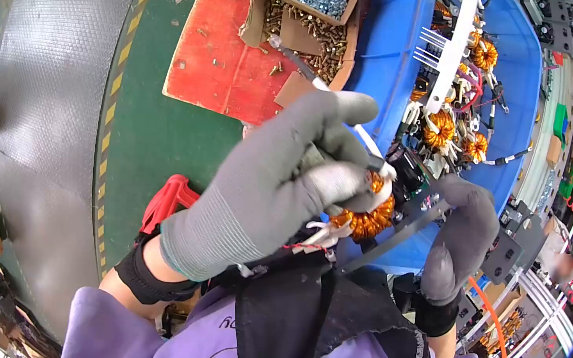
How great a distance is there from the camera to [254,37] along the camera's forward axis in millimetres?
345

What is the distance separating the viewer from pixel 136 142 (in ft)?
3.55

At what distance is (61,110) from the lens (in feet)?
2.87

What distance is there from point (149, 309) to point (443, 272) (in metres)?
0.28

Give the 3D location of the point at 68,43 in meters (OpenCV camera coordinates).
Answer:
(-1.156, -0.738, 0.722)

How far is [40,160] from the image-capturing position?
94.7 centimetres

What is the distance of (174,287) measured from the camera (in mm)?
170

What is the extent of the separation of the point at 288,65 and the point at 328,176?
1.029 ft

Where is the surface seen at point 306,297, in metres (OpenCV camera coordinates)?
(0.019, 0.098, 0.180)

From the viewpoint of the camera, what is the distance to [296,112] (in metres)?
0.13

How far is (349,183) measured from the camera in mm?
132

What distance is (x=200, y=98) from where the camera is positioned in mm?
380

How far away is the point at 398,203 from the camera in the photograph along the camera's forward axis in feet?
0.94

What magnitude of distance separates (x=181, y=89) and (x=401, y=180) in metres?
0.38

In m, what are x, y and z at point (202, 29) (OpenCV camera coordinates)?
(-0.134, -0.254, 0.328)
